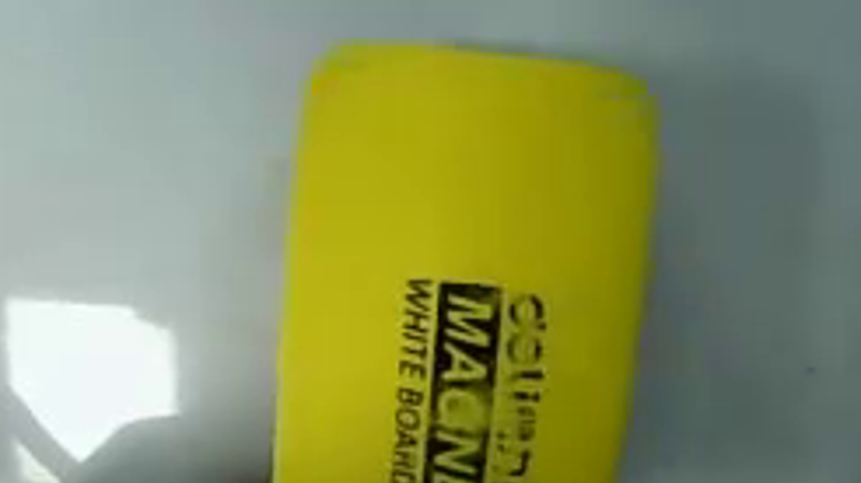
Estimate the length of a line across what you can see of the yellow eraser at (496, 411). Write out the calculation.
Real size ≈ 4.8 cm
Edges: (282, 392), (623, 423)
Apparent size = √((623 - 282)² + (423 - 392)²) = 342 px
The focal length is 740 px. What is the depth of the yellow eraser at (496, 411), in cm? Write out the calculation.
Distance = focal length · real size / apparent size = 740 · 4.8 / 342 = 10.4 cm
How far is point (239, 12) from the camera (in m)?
0.13
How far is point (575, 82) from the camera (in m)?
0.10
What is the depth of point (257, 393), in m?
0.12
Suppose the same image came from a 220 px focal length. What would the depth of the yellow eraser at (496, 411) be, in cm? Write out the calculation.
Distance = focal length · real size / apparent size = 220 · 4.8 / 342 = 3.1 cm
